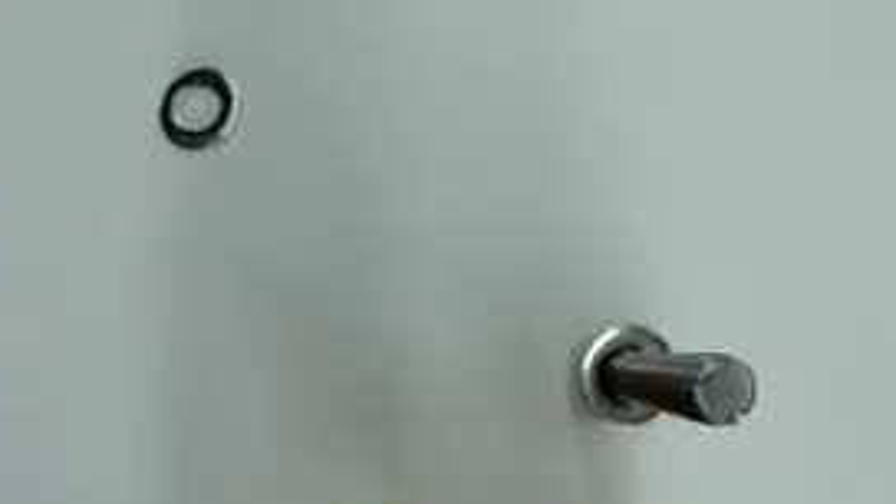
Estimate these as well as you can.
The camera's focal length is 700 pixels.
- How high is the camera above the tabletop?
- 14.2cm
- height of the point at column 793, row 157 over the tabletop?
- 0.0cm
